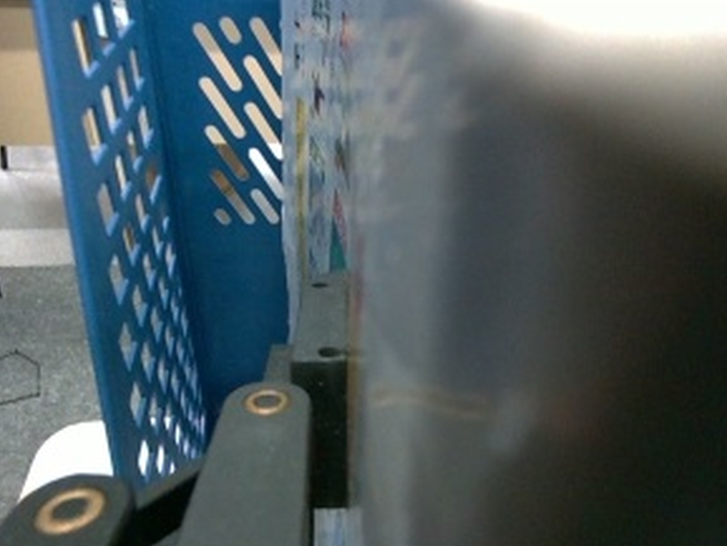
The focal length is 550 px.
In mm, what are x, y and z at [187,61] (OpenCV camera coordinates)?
(-66, -79, 203)

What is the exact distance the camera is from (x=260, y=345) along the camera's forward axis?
290 mm

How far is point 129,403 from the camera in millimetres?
153

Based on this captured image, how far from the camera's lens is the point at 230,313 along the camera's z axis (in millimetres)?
274

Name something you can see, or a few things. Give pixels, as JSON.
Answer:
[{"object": "cover", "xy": [625, 303]}]

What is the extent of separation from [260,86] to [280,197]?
5.0cm

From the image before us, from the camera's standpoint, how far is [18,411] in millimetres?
1101

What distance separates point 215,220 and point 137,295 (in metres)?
0.079

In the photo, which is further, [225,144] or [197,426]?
[197,426]

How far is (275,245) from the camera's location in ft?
0.848

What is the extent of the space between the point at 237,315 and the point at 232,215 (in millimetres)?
57

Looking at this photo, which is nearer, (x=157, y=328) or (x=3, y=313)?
(x=157, y=328)

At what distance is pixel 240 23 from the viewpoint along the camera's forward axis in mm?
199

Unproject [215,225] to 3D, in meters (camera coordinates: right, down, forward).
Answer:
(-0.067, -0.022, 0.245)

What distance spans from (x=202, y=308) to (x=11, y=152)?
7.312ft

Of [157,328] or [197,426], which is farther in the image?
[197,426]

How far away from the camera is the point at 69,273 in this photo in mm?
1479

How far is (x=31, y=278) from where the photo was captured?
144.9 cm
